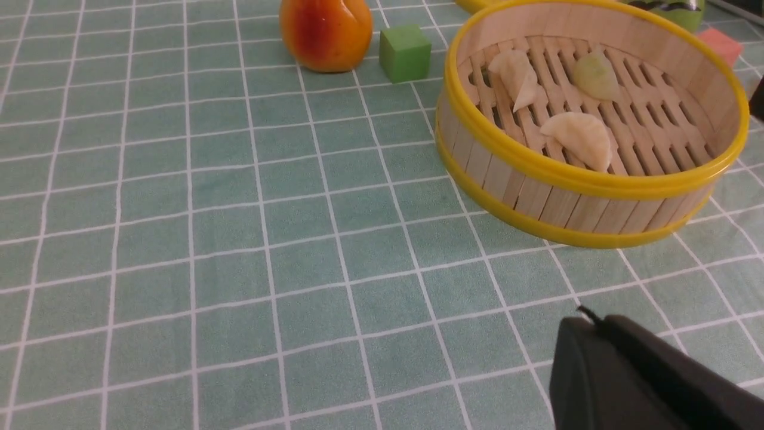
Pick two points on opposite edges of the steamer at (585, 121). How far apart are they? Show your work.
True size ≈ 20.5 cm
Opposite edges: (439, 95), (742, 150)
Size in pixels = √((742 - 439)² + (150 - 95)²) = 308 px
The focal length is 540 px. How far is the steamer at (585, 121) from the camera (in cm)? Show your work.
Distance from the camera = focal length × true size / size in pixels = 540 × 20.5 / 308 = 35.9 cm
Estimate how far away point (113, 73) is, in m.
0.472
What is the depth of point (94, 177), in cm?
39.5
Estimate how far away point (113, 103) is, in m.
0.447
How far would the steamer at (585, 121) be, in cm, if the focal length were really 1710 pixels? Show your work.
Distance from the camera = focal length × true size / size in pixels = 1710 × 20.5 / 308 = 113.8 cm
